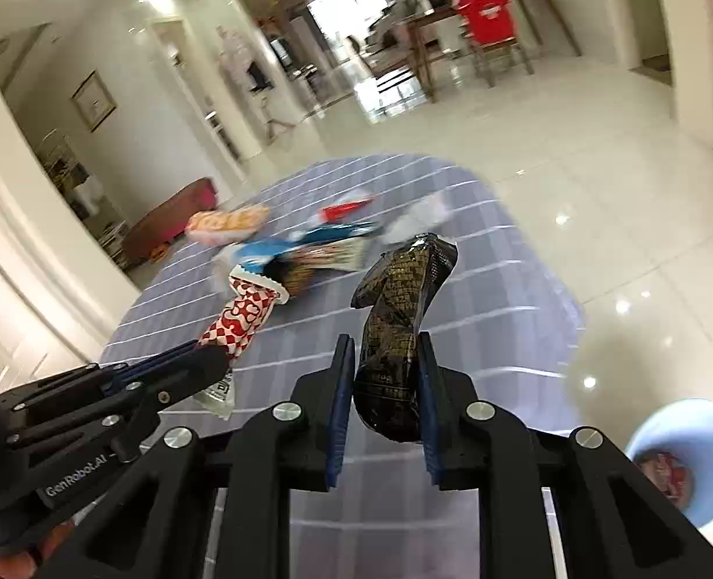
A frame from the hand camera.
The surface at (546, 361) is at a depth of 0.6 feet.
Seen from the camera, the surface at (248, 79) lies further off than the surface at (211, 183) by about 1.8 feet.
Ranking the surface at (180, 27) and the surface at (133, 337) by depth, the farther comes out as the surface at (180, 27).
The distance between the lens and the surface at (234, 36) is 10.7 feet.
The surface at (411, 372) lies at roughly 0.3 feet from the camera.
